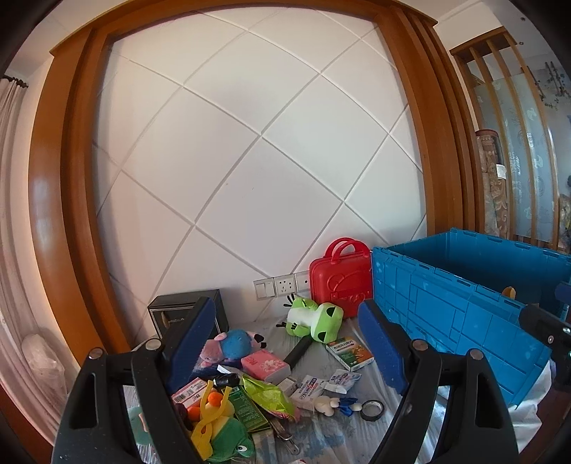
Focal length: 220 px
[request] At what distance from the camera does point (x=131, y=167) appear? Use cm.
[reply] It's 68 cm away.
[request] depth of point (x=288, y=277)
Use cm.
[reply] 86 cm from the camera.
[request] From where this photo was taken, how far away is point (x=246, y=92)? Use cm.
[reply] Looks like 72 cm.
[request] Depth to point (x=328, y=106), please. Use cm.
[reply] About 78 cm.
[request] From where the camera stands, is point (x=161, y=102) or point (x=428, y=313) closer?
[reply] That's point (x=428, y=313).
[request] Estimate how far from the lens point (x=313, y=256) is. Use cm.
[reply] That's 87 cm.
